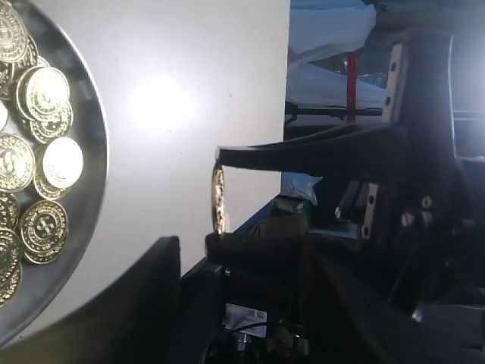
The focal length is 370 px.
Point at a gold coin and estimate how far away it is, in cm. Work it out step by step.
Position in the image: (16, 152)
Opposite edges: (17, 136), (17, 191)
Size in the image = 191 - 136 = 55 px
True size: about 3.3 cm
Depth = focal length * true size / size in the image = 370 * 3.3 / 55 = 22.2 cm
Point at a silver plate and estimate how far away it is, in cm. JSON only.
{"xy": [42, 282], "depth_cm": 24.7}
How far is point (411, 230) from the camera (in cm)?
15.2
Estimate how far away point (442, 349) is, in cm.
6.4
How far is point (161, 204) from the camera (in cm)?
39.2
